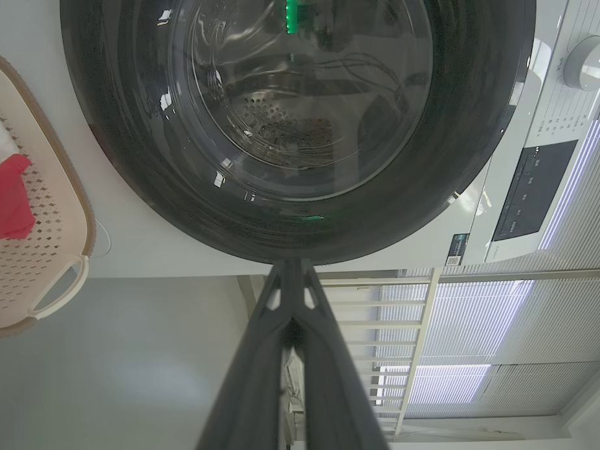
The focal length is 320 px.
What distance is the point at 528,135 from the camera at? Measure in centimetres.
The point at 528,135 sits about 38.0 cm away.
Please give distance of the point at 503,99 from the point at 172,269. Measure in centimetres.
Straight line: 50.0 cm.
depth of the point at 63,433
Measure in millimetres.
The point at 63,433 sits about 575 mm away.
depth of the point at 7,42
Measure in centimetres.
37.4 cm or so.
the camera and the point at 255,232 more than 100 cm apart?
nope
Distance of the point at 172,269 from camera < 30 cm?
nope
